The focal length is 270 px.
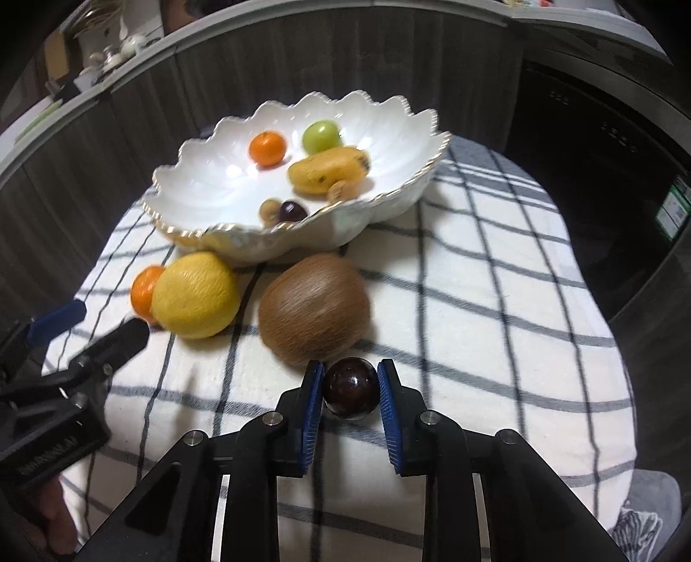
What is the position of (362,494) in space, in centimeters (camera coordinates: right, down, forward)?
(0.6, 9.9, 10.7)

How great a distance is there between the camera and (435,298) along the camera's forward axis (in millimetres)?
172

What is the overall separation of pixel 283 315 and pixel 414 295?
0.299 ft

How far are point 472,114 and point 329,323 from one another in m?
0.80

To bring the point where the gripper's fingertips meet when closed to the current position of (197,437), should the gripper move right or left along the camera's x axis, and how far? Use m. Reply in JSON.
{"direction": "left", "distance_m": 0.046}

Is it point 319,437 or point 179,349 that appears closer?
point 319,437

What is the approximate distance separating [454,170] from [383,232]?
0.475 feet

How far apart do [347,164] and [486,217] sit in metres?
0.14

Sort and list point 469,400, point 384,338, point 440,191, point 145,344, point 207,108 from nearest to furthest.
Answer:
point 145,344 < point 469,400 < point 384,338 < point 440,191 < point 207,108

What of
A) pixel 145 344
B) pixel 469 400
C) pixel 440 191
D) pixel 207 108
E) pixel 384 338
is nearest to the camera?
pixel 145 344

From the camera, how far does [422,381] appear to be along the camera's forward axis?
142mm

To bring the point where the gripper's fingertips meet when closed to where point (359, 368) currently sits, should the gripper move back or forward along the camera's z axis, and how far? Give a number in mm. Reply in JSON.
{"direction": "back", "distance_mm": 19}

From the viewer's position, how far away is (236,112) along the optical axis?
0.63 m

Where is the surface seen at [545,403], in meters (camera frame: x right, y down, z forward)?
(0.120, 0.065, 0.122)

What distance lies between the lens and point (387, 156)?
0.26 meters

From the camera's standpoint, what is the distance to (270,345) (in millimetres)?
132

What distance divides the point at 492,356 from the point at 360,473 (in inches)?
4.03

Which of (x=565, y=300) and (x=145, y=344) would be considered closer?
(x=145, y=344)

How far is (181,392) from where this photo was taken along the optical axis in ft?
0.47

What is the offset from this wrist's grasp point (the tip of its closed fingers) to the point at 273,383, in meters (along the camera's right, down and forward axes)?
(-0.046, 0.014, 0.017)

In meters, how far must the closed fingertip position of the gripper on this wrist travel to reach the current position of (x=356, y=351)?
0.03

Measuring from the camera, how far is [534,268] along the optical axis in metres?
0.18

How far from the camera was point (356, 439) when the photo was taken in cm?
12.5

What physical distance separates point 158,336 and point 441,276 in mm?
220

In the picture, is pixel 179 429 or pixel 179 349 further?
pixel 179 349

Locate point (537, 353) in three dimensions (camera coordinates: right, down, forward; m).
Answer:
(0.124, 0.037, 0.141)

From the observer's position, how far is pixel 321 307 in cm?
12.3
